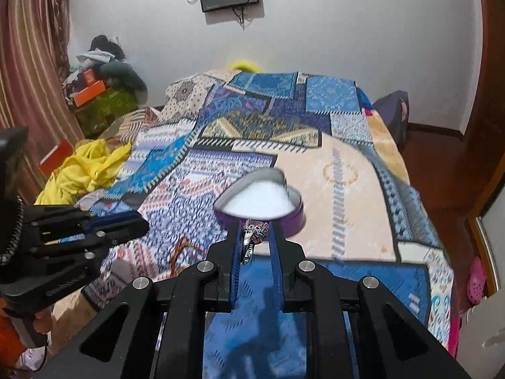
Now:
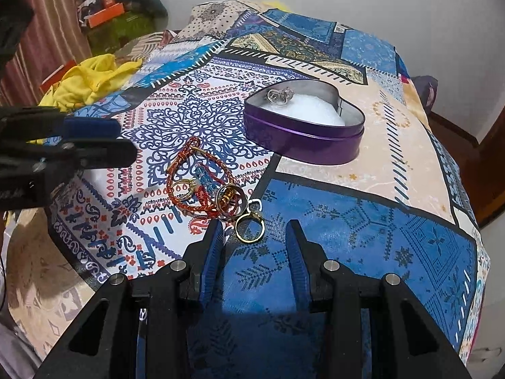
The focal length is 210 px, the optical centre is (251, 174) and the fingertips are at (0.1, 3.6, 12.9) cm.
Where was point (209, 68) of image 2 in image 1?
[187, 162]
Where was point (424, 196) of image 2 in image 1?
[361, 246]
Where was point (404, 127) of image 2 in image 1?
[351, 183]
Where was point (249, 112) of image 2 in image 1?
[218, 213]
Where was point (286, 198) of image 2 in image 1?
[249, 270]
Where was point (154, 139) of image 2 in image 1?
[156, 238]
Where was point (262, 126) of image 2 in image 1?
[229, 221]
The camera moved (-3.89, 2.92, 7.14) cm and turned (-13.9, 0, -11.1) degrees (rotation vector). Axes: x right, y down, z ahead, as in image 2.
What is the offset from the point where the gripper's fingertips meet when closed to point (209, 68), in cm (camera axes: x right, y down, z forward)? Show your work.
Match in image 1: (187, 162)
Lens distortion: too large to triangulate
Depth by eye ~ 28.5 cm
Right of the camera ~ -6.3 cm
Down from the camera ~ -16.2 cm
Offset = (right, down, depth) - fingertips = (-6.3, -16.2, 28.5) - (0.1, 3.6, 12.9) = (-6.4, -19.8, 15.6) cm
If I closed now, would that point be between the fingertips? no
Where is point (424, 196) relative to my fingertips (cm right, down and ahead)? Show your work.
Match in image 1: (361, 246)
Lens distortion: too large to triangulate
Depth by eye ~ 12.5 cm
Right of the camera ~ 14.0 cm
Down from the camera ~ 1.8 cm
Offset = (right, down, depth) - fingertips = (14.0, 1.8, 12.5) - (0.1, 3.6, 12.9) = (13.9, -1.8, -0.4) cm
If I closed now, would that point be between the fingertips? no
